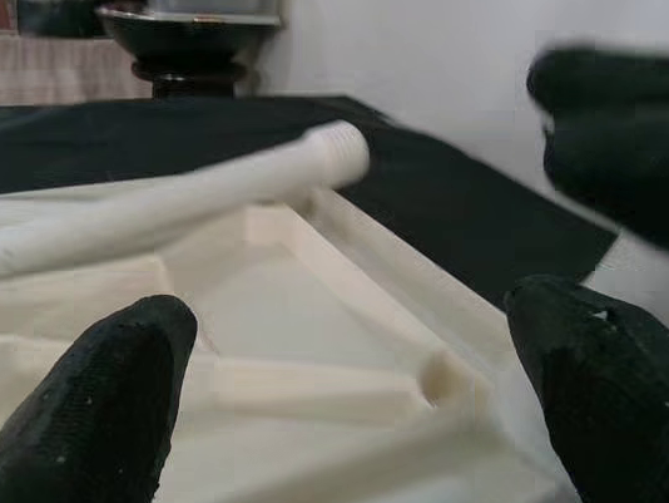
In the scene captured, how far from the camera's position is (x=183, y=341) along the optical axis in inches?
3.68

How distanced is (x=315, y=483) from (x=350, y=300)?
0.160 metres

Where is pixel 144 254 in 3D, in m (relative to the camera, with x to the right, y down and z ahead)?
(-0.124, 0.002, 0.331)

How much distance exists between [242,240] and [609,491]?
32.3 cm

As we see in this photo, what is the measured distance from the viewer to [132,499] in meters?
0.068

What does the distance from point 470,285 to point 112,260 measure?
0.249m

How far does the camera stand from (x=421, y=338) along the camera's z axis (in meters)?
0.278

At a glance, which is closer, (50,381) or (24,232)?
(50,381)

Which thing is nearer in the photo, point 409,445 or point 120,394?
point 120,394

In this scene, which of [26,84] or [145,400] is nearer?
[145,400]

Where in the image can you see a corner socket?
(440, 383)

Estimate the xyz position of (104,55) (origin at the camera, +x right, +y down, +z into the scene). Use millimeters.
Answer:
(-556, -473, 1215)

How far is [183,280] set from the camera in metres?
0.320

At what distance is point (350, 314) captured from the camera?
328 millimetres

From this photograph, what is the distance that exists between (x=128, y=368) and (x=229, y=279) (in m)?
0.270

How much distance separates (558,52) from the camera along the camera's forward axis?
0.117 meters

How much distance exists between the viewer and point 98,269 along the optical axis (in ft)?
1.003

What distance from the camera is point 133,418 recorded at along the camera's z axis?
70mm
